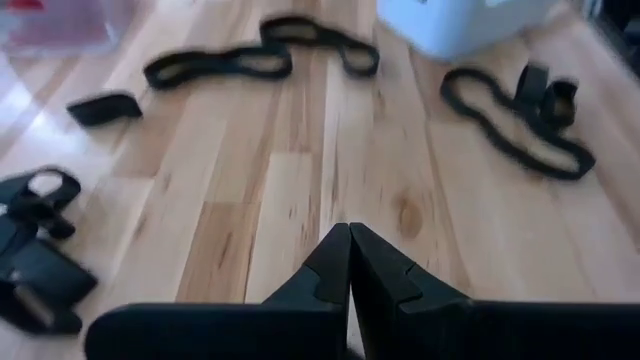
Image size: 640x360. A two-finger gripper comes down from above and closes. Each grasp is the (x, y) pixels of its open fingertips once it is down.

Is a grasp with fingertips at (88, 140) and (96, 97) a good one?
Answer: Yes

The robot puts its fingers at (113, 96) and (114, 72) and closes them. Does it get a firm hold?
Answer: No

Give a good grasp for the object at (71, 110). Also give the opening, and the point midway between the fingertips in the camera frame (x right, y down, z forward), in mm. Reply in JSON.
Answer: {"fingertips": [[63, 124], [153, 104]], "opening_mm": 77, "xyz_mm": [-192, -61, 290]}

